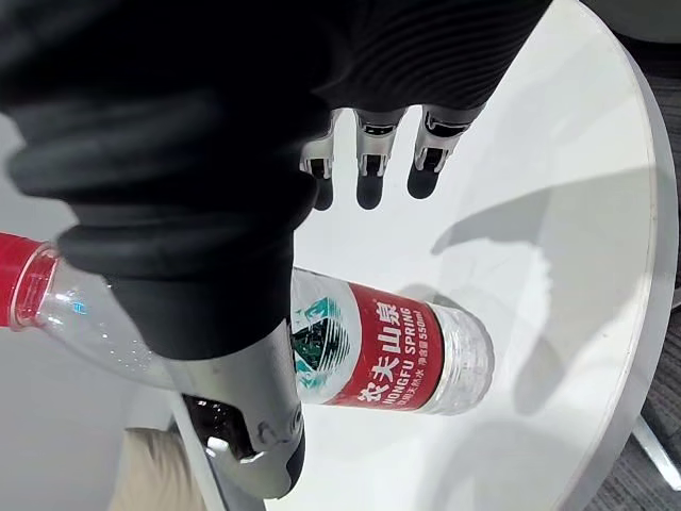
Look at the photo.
[request] What's the depth to the spot at pixel (80,336)? Tell me briefly.
[reply] 10.0 cm from the camera.
[request] How far into the scene is the spot at pixel (138,376), counting from the camera? Tell me briefly.
[reply] Around 10.3 cm.
[request] Distance of the spot at pixel (278,301) from the lens? Tell me briefly.
[reply] The depth is 5.9 cm.
[request] What is the Euclidean distance between the spot at pixel (429,118) and the spot at pixel (269,383)? Tell me briefly.
[reply] I get 9.2 cm.
[request] I'm checking: the spot at pixel (510,49) further than 3 cm from the camera?
[reply] yes
